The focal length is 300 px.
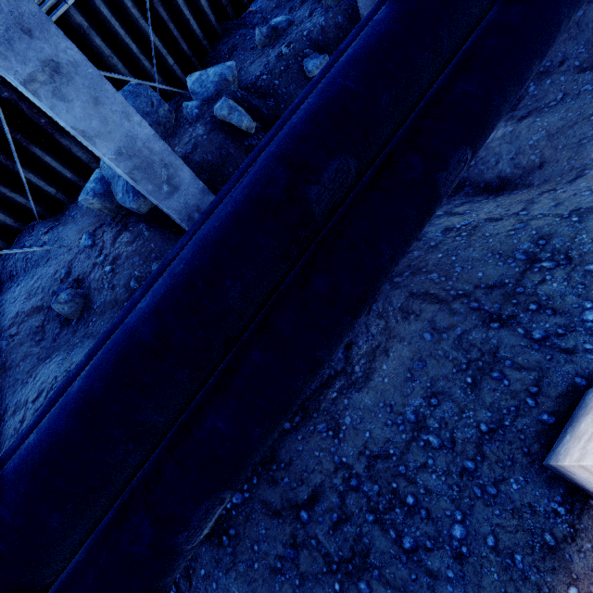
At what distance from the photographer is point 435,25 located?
2.09 metres

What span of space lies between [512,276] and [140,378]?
327 centimetres

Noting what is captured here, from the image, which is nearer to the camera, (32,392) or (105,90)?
(105,90)

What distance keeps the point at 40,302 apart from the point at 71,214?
2067 millimetres

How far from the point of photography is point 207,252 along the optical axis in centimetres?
183

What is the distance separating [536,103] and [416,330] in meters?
4.50

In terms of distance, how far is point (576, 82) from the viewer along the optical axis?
430cm

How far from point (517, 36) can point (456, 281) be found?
209cm

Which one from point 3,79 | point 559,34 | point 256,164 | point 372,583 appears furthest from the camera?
point 3,79

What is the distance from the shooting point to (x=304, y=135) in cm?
194

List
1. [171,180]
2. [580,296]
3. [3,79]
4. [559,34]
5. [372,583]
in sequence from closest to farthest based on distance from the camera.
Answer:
[372,583], [580,296], [559,34], [171,180], [3,79]

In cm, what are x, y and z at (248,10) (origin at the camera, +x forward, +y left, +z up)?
(745, 120, 719)

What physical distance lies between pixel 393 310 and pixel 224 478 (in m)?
2.13

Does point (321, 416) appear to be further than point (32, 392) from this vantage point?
No

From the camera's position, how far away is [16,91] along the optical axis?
18.3 ft

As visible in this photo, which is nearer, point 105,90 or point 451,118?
point 451,118

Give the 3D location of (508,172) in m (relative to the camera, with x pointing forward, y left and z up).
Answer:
(4.32, -3.08, 1.80)

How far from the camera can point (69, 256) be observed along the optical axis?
5.52 m

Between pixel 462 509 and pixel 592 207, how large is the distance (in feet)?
9.93

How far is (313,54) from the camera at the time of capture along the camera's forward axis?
5902mm

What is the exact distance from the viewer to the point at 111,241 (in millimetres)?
5055

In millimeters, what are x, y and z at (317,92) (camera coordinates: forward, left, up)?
(2076, -146, 1431)

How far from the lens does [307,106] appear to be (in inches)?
80.8
